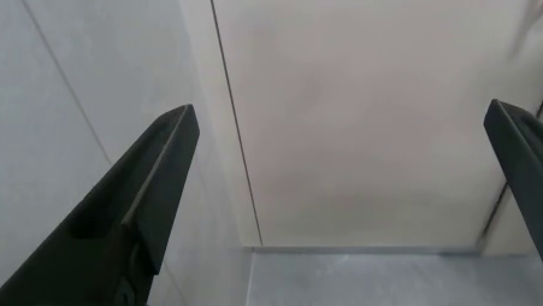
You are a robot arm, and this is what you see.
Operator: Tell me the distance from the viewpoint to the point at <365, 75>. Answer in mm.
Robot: 439 mm
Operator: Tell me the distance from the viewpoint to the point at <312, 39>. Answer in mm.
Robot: 417 mm
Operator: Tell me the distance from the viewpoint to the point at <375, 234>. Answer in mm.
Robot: 664 mm
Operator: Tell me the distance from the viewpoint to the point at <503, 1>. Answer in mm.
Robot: 359 mm
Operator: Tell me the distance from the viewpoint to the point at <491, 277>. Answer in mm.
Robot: 692 mm
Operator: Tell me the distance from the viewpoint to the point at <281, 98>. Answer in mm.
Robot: 480 mm
